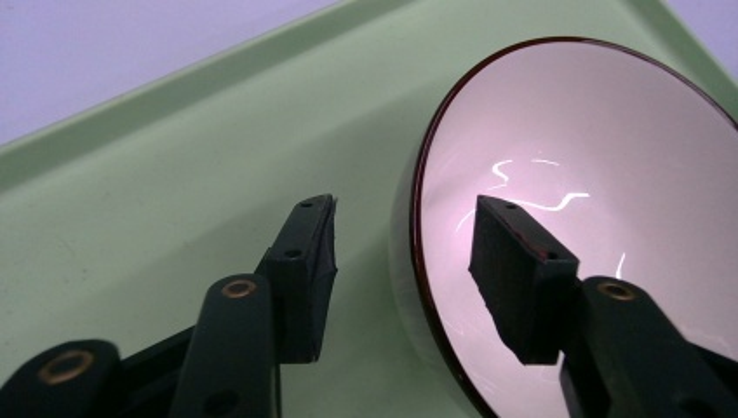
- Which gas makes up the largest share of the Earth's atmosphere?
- Nitrogen
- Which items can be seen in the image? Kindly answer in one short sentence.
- A glossy bowl with a dark rim, a pale green tray and a black two-fingered gripper are visible.
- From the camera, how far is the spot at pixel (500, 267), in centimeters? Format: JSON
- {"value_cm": 9.6}
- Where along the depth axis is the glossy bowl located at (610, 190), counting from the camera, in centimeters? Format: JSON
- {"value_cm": 20.0}
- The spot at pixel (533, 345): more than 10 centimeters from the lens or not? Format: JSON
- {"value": false}
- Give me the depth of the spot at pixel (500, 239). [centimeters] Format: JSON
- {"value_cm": 9.6}
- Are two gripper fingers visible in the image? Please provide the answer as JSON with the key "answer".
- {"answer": "yes"}
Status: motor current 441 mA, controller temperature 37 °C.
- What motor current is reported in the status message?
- 441 mA
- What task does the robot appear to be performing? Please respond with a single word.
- Grasping
